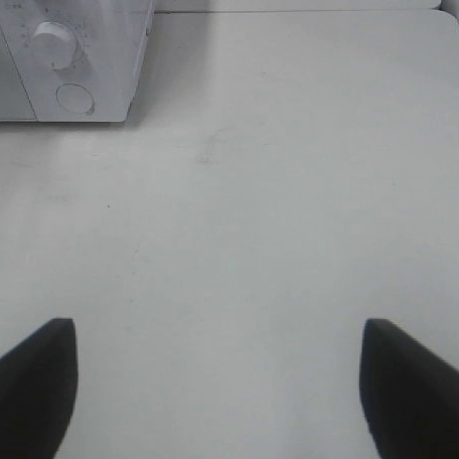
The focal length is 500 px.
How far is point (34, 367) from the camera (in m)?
0.09
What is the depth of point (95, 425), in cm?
33.9
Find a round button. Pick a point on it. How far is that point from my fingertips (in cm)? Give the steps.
Where the fingertips would meet: pixel (221, 352), depth ≈ 12.0 cm
Round button: pixel (53, 44), depth ≈ 43.3 cm
Forward = object depth − fingertip depth = 43.3 − 12.0 = 31.3 cm
Right of the fingertips ≈ -14.3 cm
Down from the fingertips ≈ -18.3 cm
Total distance = √(forward² + right² + down²) = √(31.3² + (-14.3)² + (-18.3)²) = 39.0 cm
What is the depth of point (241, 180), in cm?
47.9
